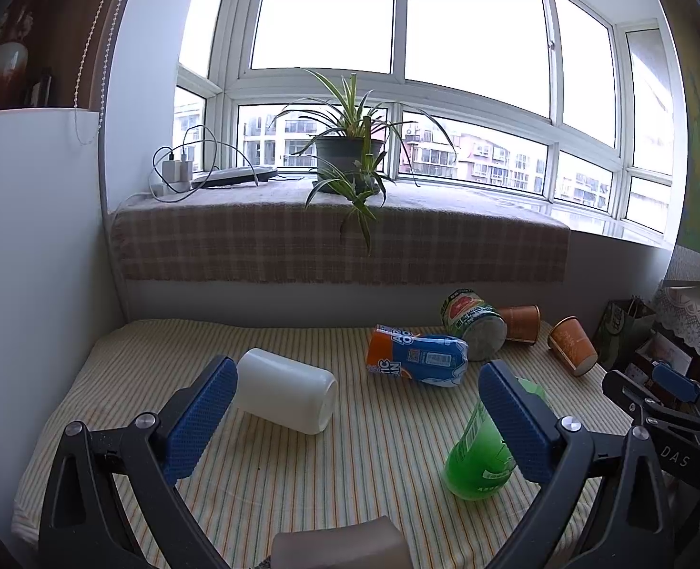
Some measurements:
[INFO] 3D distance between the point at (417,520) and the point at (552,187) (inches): 64.4
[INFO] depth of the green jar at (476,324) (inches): 15.1
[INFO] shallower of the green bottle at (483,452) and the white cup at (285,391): green bottle
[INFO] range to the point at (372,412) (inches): 12.7
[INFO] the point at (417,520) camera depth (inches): 7.6
